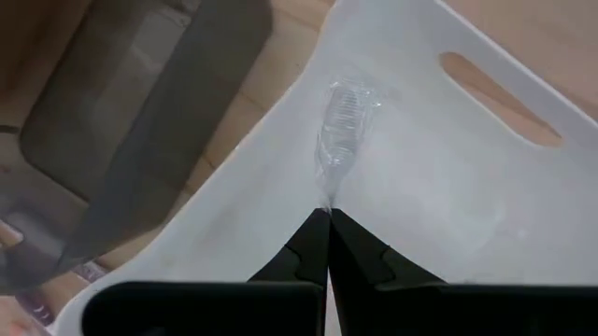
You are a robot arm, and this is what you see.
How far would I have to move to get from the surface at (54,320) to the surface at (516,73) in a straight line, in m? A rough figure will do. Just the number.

0.33

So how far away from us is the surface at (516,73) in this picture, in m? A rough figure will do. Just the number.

0.17

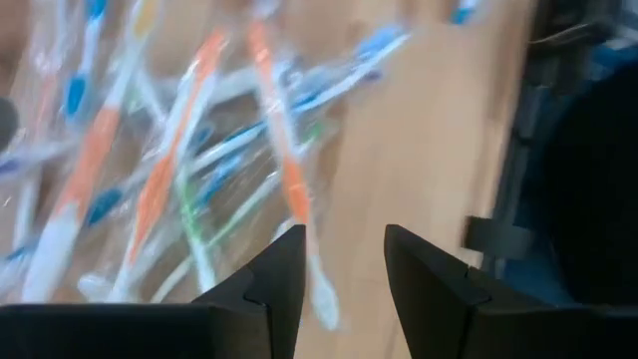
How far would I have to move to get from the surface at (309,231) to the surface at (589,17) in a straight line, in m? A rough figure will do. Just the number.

0.23

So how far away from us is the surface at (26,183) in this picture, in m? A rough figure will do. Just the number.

0.17

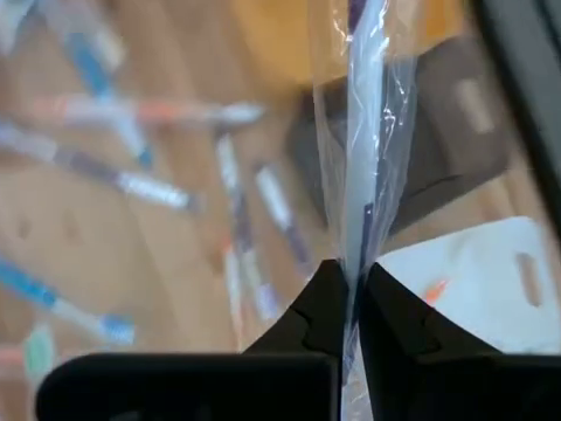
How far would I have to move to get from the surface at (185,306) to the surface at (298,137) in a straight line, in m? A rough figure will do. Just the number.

0.19

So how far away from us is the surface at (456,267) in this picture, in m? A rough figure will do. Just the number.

0.41

